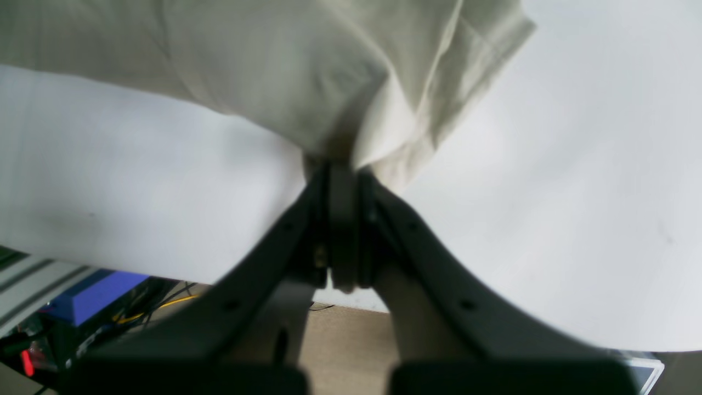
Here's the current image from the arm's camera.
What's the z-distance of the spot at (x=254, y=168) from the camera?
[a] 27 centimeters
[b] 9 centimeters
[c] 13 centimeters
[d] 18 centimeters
[d]
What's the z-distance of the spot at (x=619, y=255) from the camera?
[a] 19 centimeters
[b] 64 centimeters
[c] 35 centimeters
[a]
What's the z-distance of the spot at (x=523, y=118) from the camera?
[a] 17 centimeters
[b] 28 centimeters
[a]
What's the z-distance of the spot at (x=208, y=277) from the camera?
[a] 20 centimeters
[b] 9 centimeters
[a]
